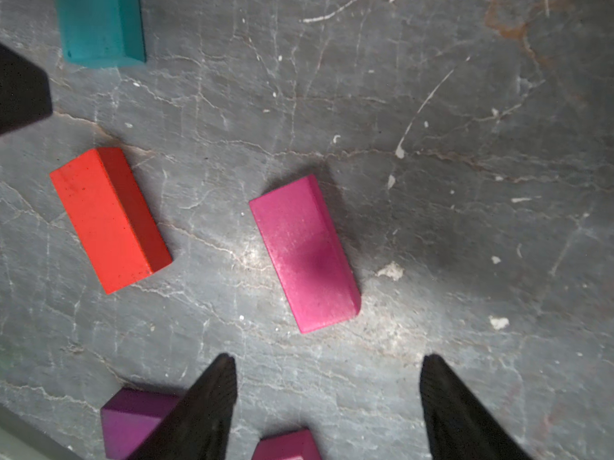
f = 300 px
the magenta block @ (304, 251) width estimate ... 3 centimeters
the magenta block @ (304, 251) size along longest axis ... 6 centimeters
